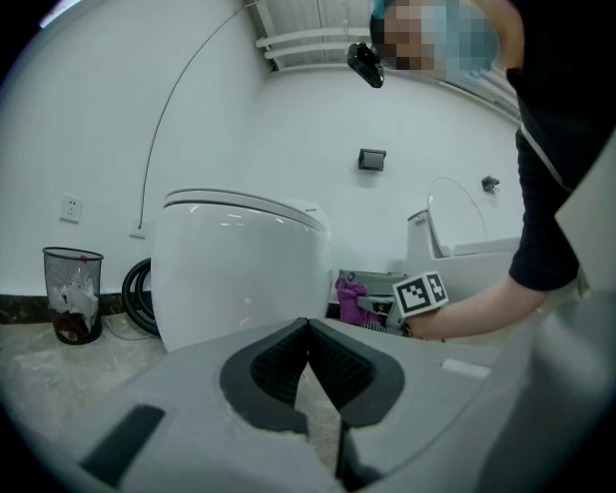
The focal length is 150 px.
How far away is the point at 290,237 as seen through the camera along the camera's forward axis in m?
0.223

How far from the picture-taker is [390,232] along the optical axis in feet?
2.872

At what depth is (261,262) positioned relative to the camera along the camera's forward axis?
193 mm

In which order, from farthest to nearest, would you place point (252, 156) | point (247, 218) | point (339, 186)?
point (252, 156) → point (339, 186) → point (247, 218)

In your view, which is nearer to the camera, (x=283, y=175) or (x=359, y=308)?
(x=359, y=308)

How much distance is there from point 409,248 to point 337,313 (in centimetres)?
52.1

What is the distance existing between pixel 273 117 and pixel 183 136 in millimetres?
831

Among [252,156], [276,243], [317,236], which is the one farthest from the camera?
[252,156]

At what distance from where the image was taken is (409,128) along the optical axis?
35.72 inches

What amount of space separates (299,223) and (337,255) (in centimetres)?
70.8

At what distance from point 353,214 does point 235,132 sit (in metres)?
1.173

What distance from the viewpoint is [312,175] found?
985 mm

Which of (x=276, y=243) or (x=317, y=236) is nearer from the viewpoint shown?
(x=276, y=243)

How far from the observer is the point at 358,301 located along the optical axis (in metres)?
0.357

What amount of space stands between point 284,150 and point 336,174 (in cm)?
46.0

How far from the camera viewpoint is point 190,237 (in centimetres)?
15.8

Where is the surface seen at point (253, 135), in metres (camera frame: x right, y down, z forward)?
(-0.479, -0.975, 1.105)

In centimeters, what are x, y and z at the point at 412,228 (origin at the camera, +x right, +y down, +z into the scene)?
(49.8, -8.8, 63.3)

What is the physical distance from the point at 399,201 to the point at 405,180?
173 millimetres

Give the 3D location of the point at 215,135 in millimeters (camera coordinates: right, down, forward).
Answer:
(-662, -796, 834)

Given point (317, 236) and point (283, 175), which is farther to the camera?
point (283, 175)

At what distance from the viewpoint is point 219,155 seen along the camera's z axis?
3.017 feet

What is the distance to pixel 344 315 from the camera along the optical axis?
385 millimetres
